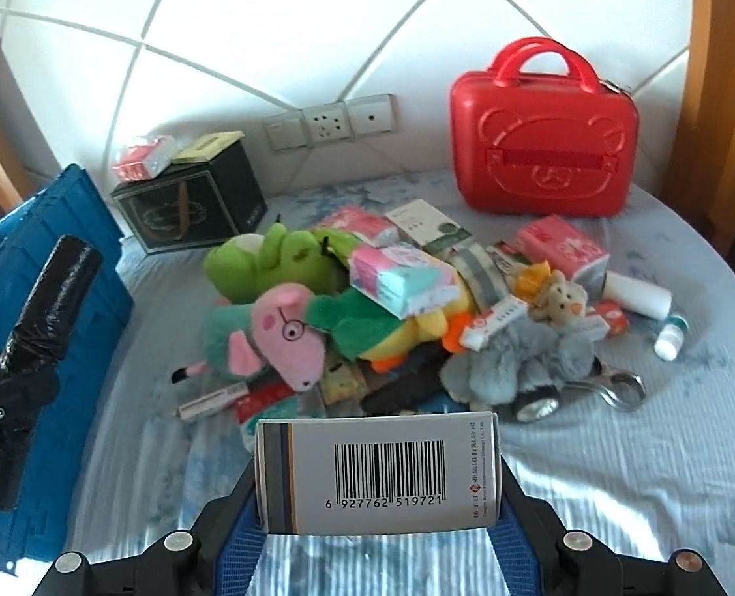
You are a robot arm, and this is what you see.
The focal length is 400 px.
Report the depth value at pixel (391, 514). No need to be exact. Answer in a sentence.
That's 83 millimetres.
How far into the scene is pixel (266, 483), counting from the camera? No need to be exact. Answer in a sentence.
I'd estimate 86 millimetres.
What's the depth to pixel (280, 488)? No need to be exact. Tell me briefly.
Around 86 millimetres.
Pixel (338, 478) is less than 61 millimetres from camera, true? (Y/N)
N
